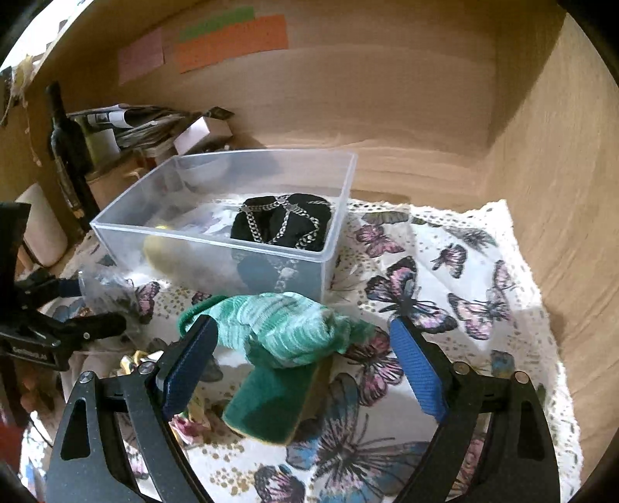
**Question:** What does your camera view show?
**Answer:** It shows a gripper with blue pads in front of a green striped cloth, a green sponge-like item and a clear plastic box on a butterfly-patterned cloth.

**Question:** Camera-to-point at column 102, row 223 range? Round it.
**Answer:** 17 centimetres, roughly.

**Question:** Does the green scouring sponge at column 270, row 406 lie farther from the camera than the bin at column 217, row 247? Return a boolean.
**Answer:** False

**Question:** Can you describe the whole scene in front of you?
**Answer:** A surface with wooden panels behind it is covered by a white, lace-edged cloth printed with butterflies. On it are a clear plastic box with a black item inside, a green striped cloth and a green sponge-like item, with a dark bottle and a pile of papers at the back left. Black gripper fingers with blue pads reach in from the bottom, and another black mechanical device is at the left edge.

**Question:** Estimate the distance from the camera to the point at column 210, row 396. Round it.
**Answer:** It's 13 centimetres away.

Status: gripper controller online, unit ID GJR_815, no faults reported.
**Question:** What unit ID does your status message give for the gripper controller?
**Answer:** GJR_815

